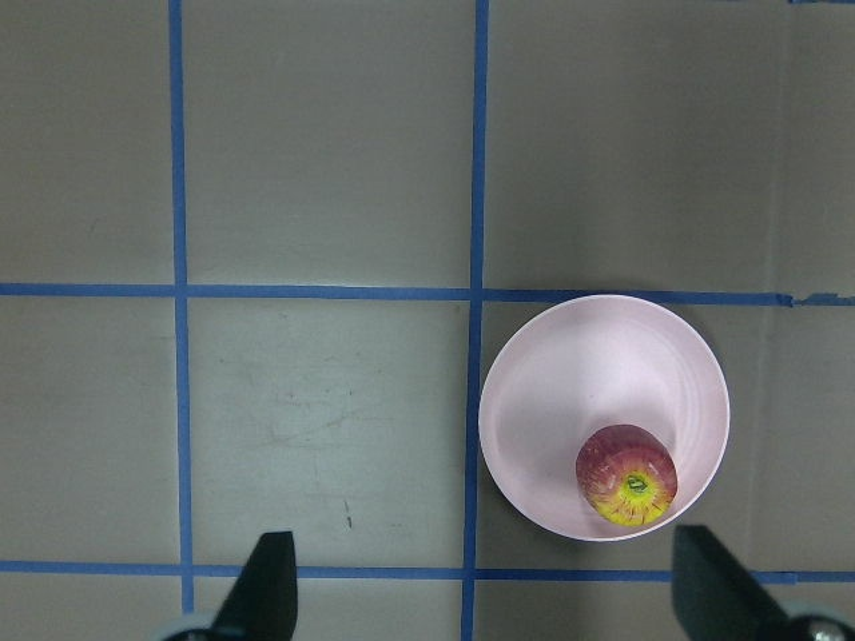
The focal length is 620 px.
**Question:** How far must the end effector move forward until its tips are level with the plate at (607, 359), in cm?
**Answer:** ~34.9 centimeters.

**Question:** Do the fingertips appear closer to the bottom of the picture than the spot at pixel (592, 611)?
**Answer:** No.

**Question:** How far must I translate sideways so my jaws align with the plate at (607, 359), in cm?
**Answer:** 13.2 centimeters right.

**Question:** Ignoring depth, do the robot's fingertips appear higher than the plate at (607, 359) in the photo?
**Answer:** No.

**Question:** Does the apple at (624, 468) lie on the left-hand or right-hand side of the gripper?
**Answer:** Right.

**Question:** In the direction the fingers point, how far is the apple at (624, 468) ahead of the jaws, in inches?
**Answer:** ~11.1 inches.

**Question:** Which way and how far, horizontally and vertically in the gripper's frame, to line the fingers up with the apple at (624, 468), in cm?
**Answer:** 12.8 centimeters right and 7.8 centimeters down.

